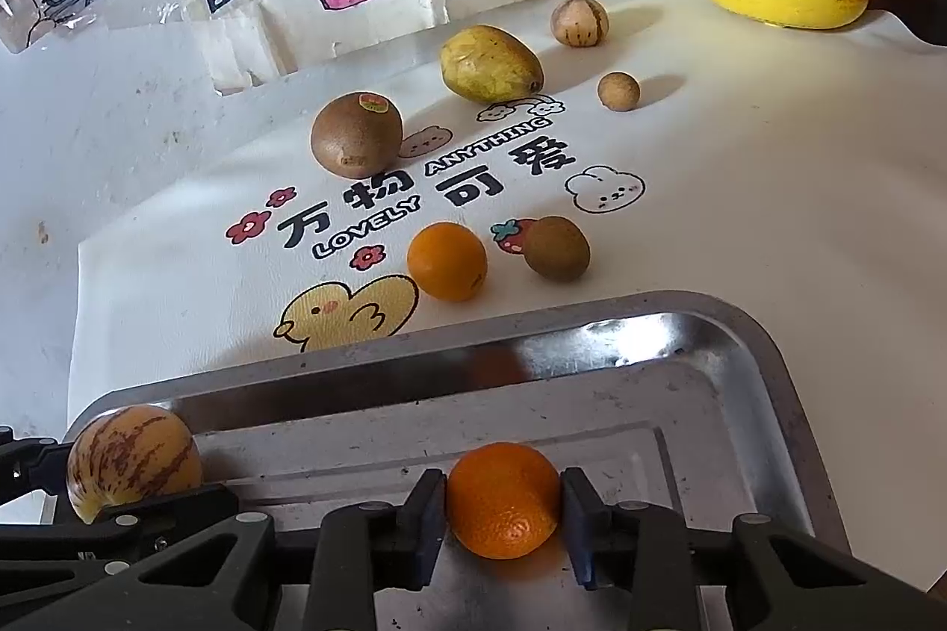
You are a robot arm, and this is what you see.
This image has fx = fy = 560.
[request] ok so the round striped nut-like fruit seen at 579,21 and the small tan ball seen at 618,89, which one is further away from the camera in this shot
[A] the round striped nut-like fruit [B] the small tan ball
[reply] A
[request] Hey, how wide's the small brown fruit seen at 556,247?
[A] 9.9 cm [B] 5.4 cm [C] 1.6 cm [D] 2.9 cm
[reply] D
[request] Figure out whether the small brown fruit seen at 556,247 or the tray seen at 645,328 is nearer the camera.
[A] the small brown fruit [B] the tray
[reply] B
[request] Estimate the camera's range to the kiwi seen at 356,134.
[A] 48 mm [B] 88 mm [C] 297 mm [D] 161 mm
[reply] C
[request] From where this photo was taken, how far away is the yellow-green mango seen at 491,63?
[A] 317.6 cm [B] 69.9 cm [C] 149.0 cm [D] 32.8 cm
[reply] D
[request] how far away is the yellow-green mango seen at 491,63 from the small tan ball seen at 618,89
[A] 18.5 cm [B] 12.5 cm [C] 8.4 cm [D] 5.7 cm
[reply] C
